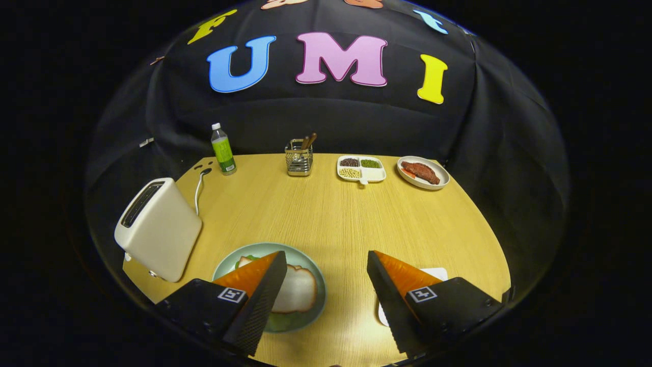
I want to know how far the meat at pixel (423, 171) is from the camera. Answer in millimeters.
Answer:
502mm
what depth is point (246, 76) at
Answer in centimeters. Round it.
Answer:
45cm
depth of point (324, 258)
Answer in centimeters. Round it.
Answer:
29cm
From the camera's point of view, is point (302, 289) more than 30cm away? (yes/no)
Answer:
no
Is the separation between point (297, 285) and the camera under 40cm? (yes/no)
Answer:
yes
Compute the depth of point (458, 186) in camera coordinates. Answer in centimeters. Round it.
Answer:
47cm
